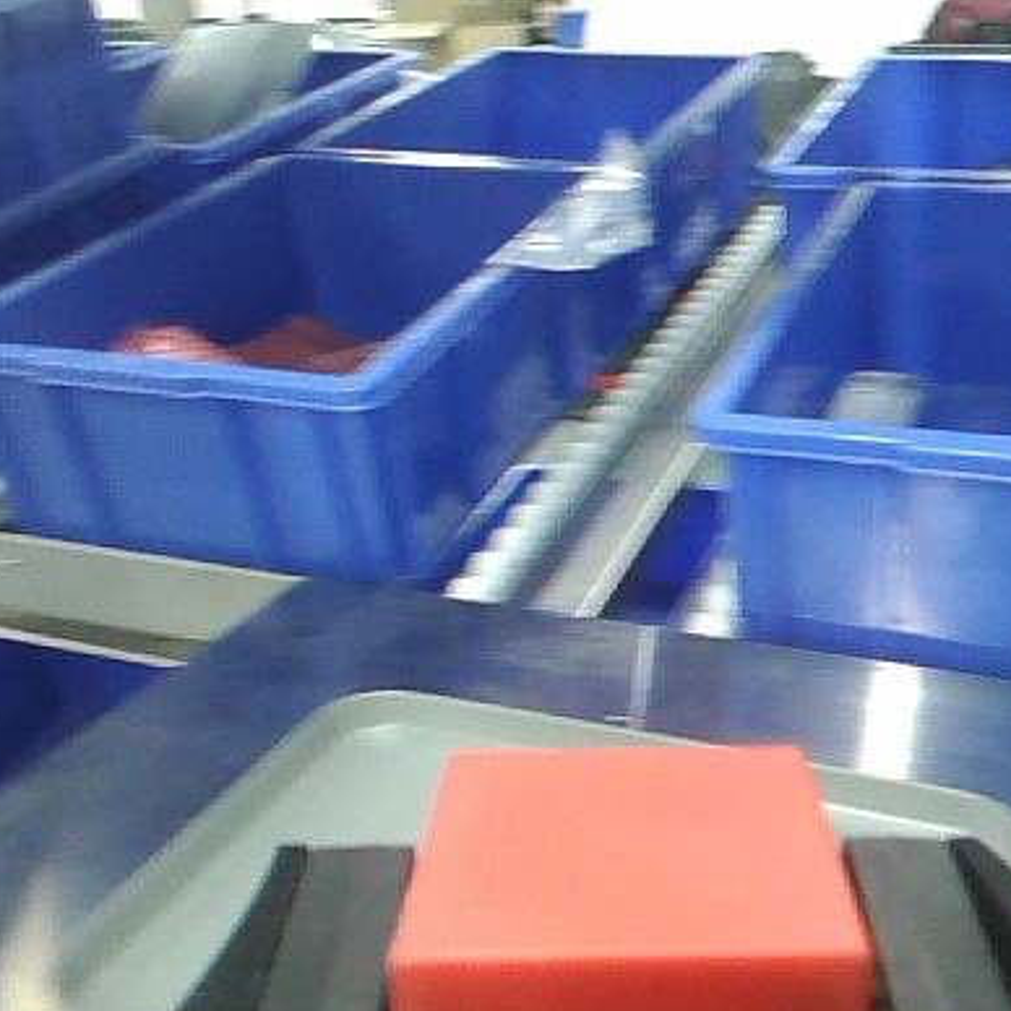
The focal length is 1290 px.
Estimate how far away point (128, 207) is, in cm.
123.3
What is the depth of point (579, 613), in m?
0.795
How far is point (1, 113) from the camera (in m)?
1.086
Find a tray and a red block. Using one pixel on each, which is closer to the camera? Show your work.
Tray: pixel (220, 897), depth ≈ 55.7 cm
Red block: pixel (631, 991), depth ≈ 9.1 cm
Compare the depths: 9.1 < 55.7
Closer: red block
